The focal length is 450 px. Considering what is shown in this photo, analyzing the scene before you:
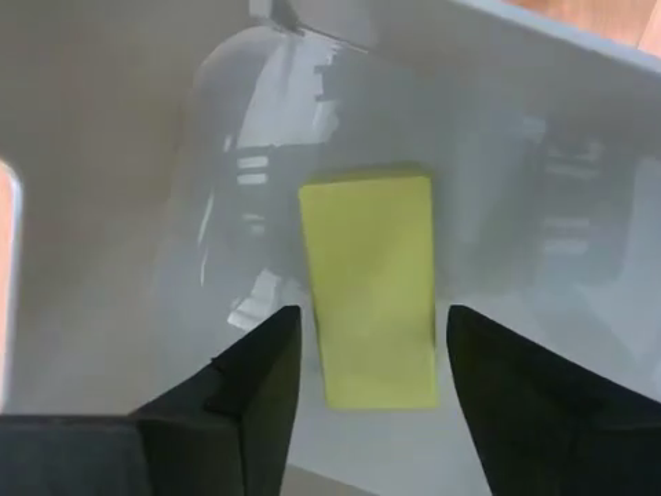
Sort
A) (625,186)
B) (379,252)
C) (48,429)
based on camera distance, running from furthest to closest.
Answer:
1. (625,186)
2. (379,252)
3. (48,429)

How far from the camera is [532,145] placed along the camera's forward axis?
0.377 feet

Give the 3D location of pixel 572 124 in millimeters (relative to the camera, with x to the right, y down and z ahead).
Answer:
(61, -31, 112)

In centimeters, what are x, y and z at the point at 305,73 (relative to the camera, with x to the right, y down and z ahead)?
(-0.7, -4.5, 11.4)

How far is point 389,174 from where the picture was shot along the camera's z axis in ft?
0.320

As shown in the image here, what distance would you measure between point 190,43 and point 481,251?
0.310 feet

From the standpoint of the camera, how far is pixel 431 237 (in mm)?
94

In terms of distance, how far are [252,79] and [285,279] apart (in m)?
0.056

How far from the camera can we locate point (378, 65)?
112mm

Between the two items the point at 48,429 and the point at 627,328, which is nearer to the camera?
the point at 48,429

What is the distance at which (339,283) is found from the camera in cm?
9.9

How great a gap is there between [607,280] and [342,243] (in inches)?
3.25

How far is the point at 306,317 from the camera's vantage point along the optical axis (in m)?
0.136

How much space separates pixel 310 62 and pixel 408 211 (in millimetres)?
49

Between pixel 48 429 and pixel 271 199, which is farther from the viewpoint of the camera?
pixel 271 199

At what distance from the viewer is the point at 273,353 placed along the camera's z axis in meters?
0.079

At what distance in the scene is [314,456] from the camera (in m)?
0.149

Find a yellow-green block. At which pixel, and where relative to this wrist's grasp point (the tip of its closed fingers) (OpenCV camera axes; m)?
(369, 288), offset (-0.001, -0.011, -0.011)
